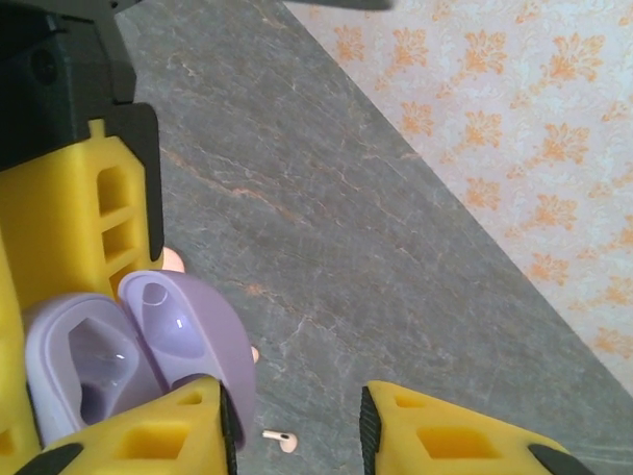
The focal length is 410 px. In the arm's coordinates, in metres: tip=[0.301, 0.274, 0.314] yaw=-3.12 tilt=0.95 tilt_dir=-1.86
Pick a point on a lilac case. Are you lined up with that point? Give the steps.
Lilac case: pixel (104, 356)
Spot straight below the gripper: (164, 425)
Offset right in the picture ~ -0.044 m
Offset up in the picture ~ 0.008 m
Picture right, in the arm's axes = (cos(yaw), sin(yaw)) = (cos(-3.12), sin(-3.12)) = (-1.000, -0.022)
Picture up, in the arm's axes = (-sin(yaw), cos(yaw)) = (0.022, -1.000)
Move = offset right * picture right + offset up * picture up = -0.044 * (-1.000, -0.022) + 0.008 * (0.022, -1.000) = (0.044, -0.007) m
Target = tip + move = (0.301, 0.274) + (0.044, -0.007) = (0.345, 0.267) m
Length of the move = sqrt(0.044**2 + (-0.007)**2) = 0.045 m
Lined up (within 0.02 m)? 0.045 >= 0.02, so no
